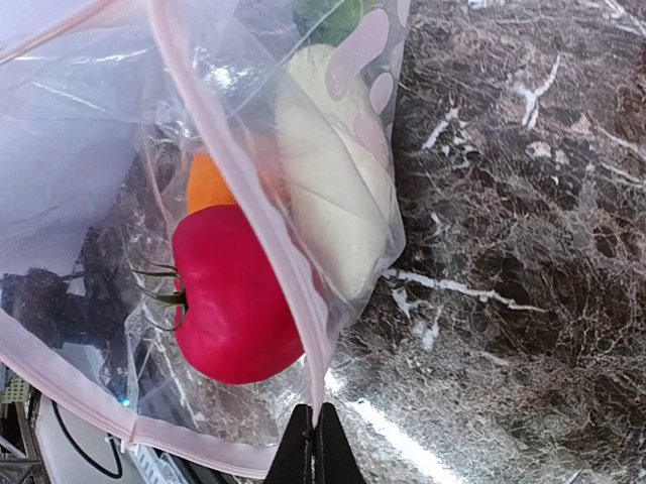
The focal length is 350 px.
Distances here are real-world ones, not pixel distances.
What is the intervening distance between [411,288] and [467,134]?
110 mm

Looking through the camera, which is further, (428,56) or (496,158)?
(428,56)

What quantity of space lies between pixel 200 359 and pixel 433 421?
0.450 feet

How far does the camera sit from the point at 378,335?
0.687ft

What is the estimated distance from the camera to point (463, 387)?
0.172 metres

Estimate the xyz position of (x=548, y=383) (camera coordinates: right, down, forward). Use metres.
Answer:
(0.127, 0.076, 0.147)

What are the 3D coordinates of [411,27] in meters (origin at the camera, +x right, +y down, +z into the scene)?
(0.086, -0.189, 0.256)

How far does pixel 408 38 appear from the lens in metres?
0.255

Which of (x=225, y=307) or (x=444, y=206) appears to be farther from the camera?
(x=444, y=206)

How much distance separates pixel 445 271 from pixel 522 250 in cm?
4.8

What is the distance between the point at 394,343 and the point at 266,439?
124mm

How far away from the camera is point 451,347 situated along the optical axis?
0.183m

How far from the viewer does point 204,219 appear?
14.2 cm

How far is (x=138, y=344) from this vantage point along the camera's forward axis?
348mm

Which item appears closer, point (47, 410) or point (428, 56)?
point (428, 56)

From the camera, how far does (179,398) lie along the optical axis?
0.957 ft

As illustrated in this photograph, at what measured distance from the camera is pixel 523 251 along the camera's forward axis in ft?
0.569
